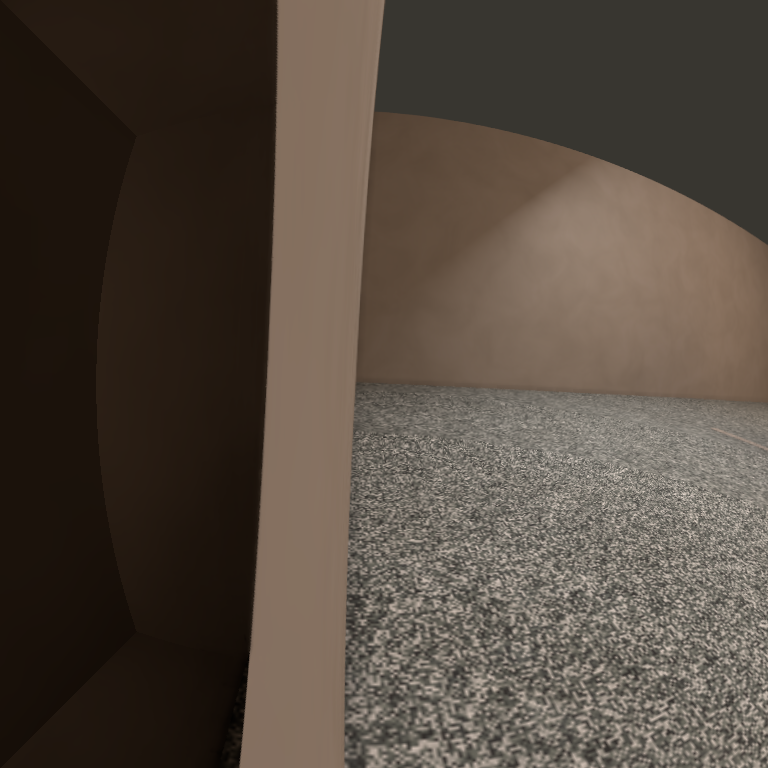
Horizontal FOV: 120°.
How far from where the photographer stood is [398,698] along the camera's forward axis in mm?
354

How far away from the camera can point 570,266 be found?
2688mm

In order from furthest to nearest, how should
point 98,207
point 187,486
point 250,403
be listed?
point 250,403, point 187,486, point 98,207

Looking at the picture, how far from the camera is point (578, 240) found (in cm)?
265.3

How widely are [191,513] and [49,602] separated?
0.186 m

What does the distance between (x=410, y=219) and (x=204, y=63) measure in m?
2.575

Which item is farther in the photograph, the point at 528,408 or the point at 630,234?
the point at 630,234

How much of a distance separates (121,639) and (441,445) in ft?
4.339

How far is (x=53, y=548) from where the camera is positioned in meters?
0.111

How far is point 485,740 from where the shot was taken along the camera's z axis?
279 mm

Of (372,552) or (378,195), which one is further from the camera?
(378,195)

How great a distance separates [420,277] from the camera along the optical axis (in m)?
2.636

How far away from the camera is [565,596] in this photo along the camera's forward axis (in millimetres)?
545

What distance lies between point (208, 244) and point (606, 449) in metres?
1.643

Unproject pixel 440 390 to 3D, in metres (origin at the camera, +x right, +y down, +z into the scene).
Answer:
(0.404, 0.047, 2.601)

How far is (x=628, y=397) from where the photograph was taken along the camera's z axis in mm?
2806

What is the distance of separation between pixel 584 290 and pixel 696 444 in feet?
5.605

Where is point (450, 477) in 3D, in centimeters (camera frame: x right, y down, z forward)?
(20.8, 29.2, 110.6)

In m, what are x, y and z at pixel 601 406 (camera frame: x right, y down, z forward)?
(1.582, 0.164, 2.340)

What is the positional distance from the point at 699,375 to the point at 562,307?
6.785 feet

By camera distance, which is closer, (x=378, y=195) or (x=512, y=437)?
(x=512, y=437)

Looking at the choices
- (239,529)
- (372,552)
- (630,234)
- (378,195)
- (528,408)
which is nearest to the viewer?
(239,529)

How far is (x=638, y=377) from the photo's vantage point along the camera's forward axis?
2908 millimetres
